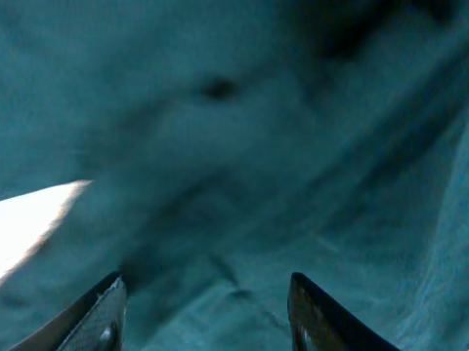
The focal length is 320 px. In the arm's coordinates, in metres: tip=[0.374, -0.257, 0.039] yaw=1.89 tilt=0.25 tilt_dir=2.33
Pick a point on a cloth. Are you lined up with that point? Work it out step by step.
Cloth: pixel (281, 160)
Going straight down, the gripper lands at: (182, 216)
Gap right in the image ~ 0.045 m
Gap up in the image ~ 0.023 m
Image right, in the arm's axes = (cos(yaw), sin(yaw)) = (cos(1.89), sin(1.89)) = (-0.314, 0.949)
Image up, in the arm's axes = (-sin(yaw), cos(yaw)) = (-0.949, -0.314)
Move = gap right * image right + gap up * image up = 0.045 * (-0.314, 0.949) + 0.023 * (-0.949, -0.314) = (-0.036, 0.035) m
Target = tip + move = (0.374, -0.257) + (-0.036, 0.035) = (0.338, -0.222) m
Length of the move = sqrt((-0.036)**2 + 0.035**2) = 0.050 m
Lined up (within 0.02 m)? 0.050 >= 0.02, so no
